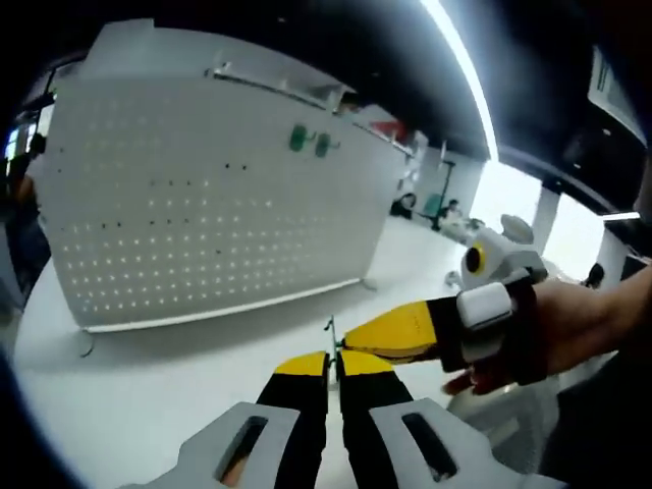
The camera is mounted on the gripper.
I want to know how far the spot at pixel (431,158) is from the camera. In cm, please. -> 436.9 cm.
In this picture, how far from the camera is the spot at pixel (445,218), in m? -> 3.307 m.
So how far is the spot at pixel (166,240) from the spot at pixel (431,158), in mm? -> 5340 mm.
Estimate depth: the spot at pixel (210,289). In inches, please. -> 12.5 in.
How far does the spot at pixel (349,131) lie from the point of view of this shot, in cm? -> 36.0 cm.
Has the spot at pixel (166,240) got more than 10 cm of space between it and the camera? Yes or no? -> Yes.
